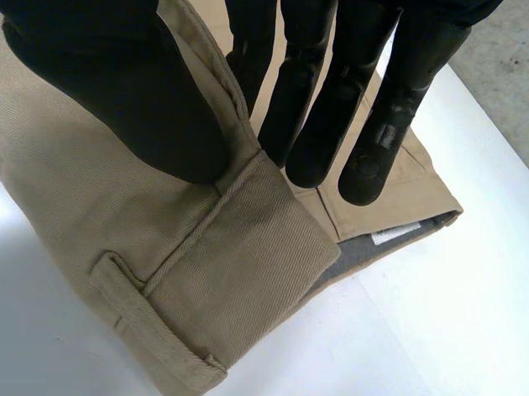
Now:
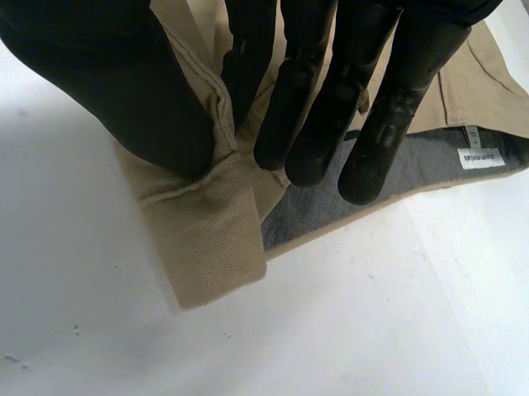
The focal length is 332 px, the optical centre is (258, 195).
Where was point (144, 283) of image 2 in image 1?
[87, 349]
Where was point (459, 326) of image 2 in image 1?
[393, 335]
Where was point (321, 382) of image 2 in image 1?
out of view
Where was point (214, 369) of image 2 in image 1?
out of view
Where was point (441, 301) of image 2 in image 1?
[372, 315]
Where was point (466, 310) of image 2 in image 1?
[398, 319]
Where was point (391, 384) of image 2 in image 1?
out of view
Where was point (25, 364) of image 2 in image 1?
out of view
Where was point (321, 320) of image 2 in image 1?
[258, 353]
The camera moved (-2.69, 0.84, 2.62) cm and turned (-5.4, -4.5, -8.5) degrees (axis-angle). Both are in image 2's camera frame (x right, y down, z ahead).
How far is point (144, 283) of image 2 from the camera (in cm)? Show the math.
In image 1: (87, 349)
Lens distortion: small
Corrected for the turn = (87, 349) rotated by (5.4, 4.5, 8.5) degrees = (107, 285)
Shift in x = 107 - 144 = -37 px
Pixels from centre = 107 - 258 = -151 px
Depth = (focal length × move right - pixels from centre × move ahead) / shift = (332 × (-2.69) - (-151) × 2.62) / (-37) = (-893.08 - (-395.62)) / (-37) = -497.46 / (-37) = 13.4 cm
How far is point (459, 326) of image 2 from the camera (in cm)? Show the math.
In image 1: (393, 335)
Lens distortion: small
Corrected for the turn = (393, 335) rotated by (5.4, 4.5, 8.5) degrees = (398, 323)
Shift in x = 398 - 459 = -61 px
Pixels from centre = 398 - 258 = 140 px
Depth = (focal length × move right - pixels from centre × move ahead) / shift = (332 × (-2.69) - 140 × 2.62) / (-61) = (-893.08 - 366.8) / (-61) = -1259.88 / (-61) = 20.7 cm
